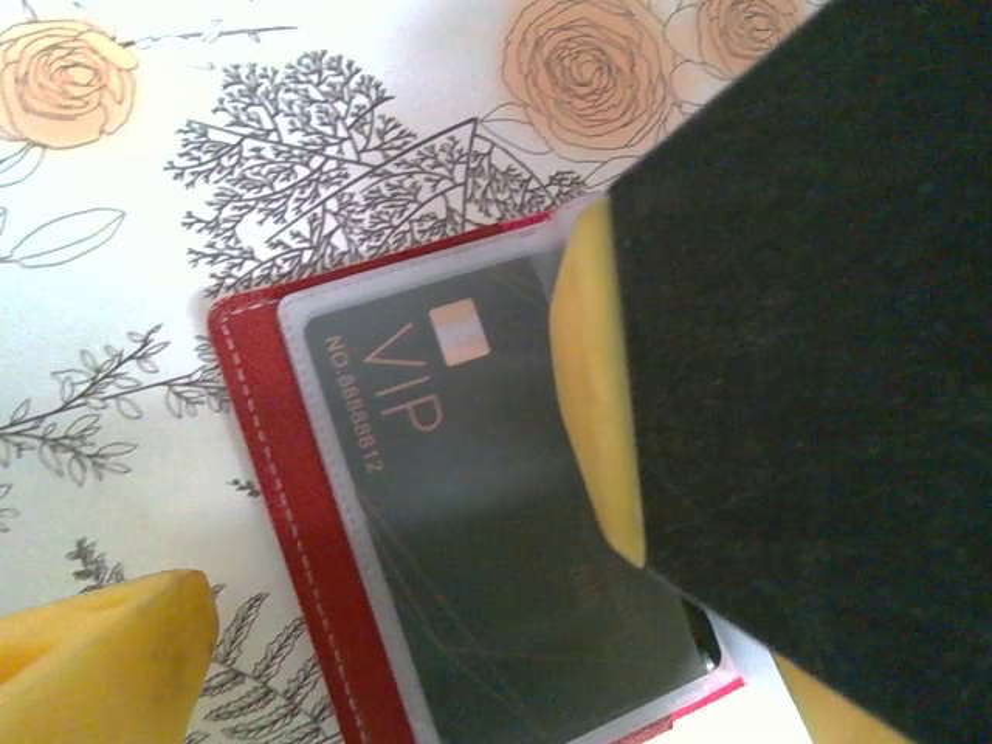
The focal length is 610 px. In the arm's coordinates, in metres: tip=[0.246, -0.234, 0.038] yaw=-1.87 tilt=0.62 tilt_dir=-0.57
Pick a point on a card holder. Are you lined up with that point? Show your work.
Card holder: at (296, 513)
Spot straight below the gripper: (497, 576)
Gap right in the image ≈ -0.035 m
Gap up in the image ≈ 0.011 m
Image right, in the arm's axes = (cos(yaw), sin(yaw)) = (cos(-1.87), sin(-1.87)) = (-0.295, -0.956)
Image up, in the arm's axes = (-sin(yaw), cos(yaw)) = (0.956, -0.295)
Move = gap right * image right + gap up * image up = -0.035 * (-0.295, -0.956) + 0.011 * (0.956, -0.295) = (0.021, 0.030) m
Target = tip + move = (0.246, -0.234) + (0.021, 0.030) = (0.267, -0.204) m
Distance to move = sqrt(0.021^2 + 0.030^2) = 0.037 m
Lined up (within 0.02 m)? 0.037 >= 0.02, so no
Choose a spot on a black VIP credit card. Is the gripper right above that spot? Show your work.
Black VIP credit card: at (467, 529)
Spot straight below the gripper: (497, 576)
Gap right in the image ≈ -0.005 m
Gap up in the image ≈ 0.008 m
Image right, in the arm's axes = (cos(yaw), sin(yaw)) = (cos(-1.87), sin(-1.87)) = (-0.295, -0.956)
Image up, in the arm's axes = (-sin(yaw), cos(yaw)) = (0.956, -0.295)
Move = gap right * image right + gap up * image up = -0.005 * (-0.295, -0.956) + 0.008 * (0.956, -0.295) = (0.009, 0.002) m
Target = tip + move = (0.246, -0.234) + (0.009, 0.002) = (0.255, -0.232) m
Distance to move = sqrt(0.009^2 + 0.002^2) = 0.009 m
Lined up (within 0.02 m)? 0.009 < 0.02, so yes
